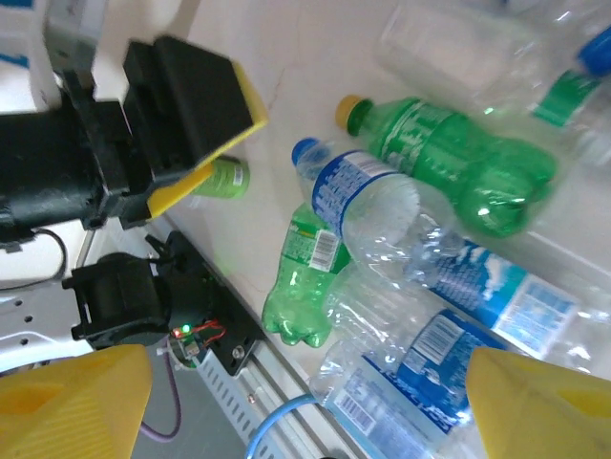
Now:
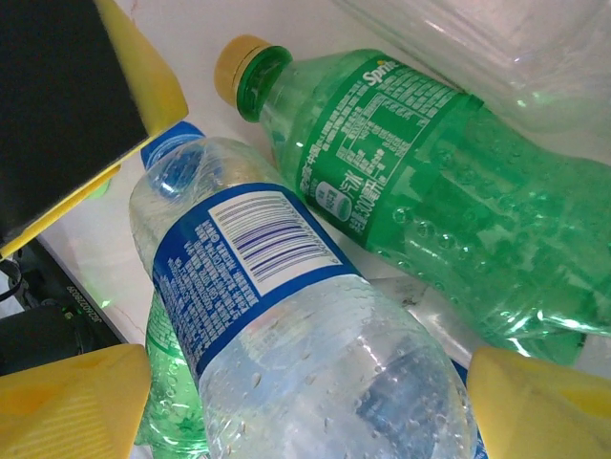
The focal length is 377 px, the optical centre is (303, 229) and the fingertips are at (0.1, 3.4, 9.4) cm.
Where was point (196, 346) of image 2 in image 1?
[342, 200]
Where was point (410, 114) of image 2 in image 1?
[432, 119]
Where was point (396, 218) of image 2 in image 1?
[427, 163]
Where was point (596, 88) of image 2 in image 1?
[512, 105]
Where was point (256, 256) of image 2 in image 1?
[367, 168]
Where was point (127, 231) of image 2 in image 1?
[259, 220]
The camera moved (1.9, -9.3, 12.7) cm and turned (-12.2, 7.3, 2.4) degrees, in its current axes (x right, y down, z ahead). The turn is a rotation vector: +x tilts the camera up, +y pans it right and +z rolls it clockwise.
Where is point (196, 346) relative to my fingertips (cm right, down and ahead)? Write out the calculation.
In image 1: (342, 200)
Lens distortion: small
With the camera's turn undone = (342, 200) rotated by (12.2, -7.3, -2.4) degrees = (291, 116)
Shift in y = 116 - 346 = -230 px
Pixels from centre = 116 - 229 = -113 px
Depth = (focal length · move down - pixels from centre · move ahead) / shift = (377 · (-9.3) - (-113) · 12.7) / (-230) = (-3506.1 - (-1435.1)) / (-230) = -2071 / (-230) = 9.0 cm
Right of the camera = (x - centre x) · depth / focal length = (196 - 303) · 9.0 / 377 = -2.6 cm
Down from the camera = (y - centre y) · depth / focal length = (346 - 229) · 9.0 / 377 = 2.8 cm
From the fingertips = (right, down, depth) - fingertips = (-2.6, 2.8, 9.0) - (0.1, 3.4, 9.4) = (-2.7, -0.6, -0.4) cm
Between the fingers? maybe
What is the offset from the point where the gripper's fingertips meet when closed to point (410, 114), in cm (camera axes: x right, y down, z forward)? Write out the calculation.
In image 1: (432, 119)
Lens distortion: small
With the camera's turn undone = (432, 119) rotated by (12.2, -7.3, -2.4) degrees = (383, 26)
Shift in y = 26 - 114 = -88 px
Pixels from centre = 26 - 229 = -203 px
Depth = (focal length · move down - pixels from centre · move ahead) / shift = (377 · (-9.3) - (-203) · 12.7) / (-88) = (-3506.1 - (-2578.1)) / (-88) = -928 / (-88) = 10.5 cm
Right of the camera = (x - centre x) · depth / focal length = (410 - 303) · 10.5 / 377 = 3.0 cm
Down from the camera = (y - centre y) · depth / focal length = (114 - 229) · 10.5 / 377 = -3.2 cm
From the fingertips = (right, down, depth) - fingertips = (3.0, -3.2, 10.5) - (0.1, 3.4, 9.4) = (2.9, -6.6, 1.1) cm
Between the fingers? no
